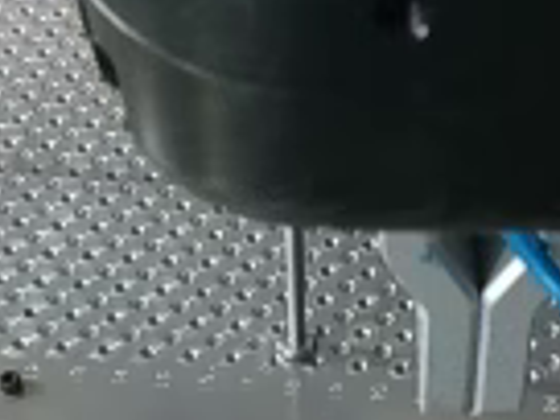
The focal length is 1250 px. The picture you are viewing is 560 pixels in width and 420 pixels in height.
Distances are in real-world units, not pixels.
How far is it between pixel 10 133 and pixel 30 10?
0.384ft

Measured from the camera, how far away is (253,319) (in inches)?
23.82

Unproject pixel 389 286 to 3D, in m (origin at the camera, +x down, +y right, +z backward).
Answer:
(0.038, 0.054, -0.620)

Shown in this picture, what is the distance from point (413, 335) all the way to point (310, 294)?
2.22 inches

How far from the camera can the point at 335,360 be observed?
0.584 m

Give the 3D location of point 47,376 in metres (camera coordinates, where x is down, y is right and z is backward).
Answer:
(0.077, -0.107, -0.582)

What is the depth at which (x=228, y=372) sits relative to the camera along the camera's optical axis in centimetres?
58.0

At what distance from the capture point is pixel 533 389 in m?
0.568

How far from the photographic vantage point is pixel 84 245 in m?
0.644

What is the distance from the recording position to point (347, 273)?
625 mm

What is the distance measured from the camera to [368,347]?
589mm

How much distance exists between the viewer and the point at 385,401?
565mm

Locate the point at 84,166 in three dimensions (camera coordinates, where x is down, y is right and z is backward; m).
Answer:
(-0.023, -0.105, -0.687)

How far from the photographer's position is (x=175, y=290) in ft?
2.034
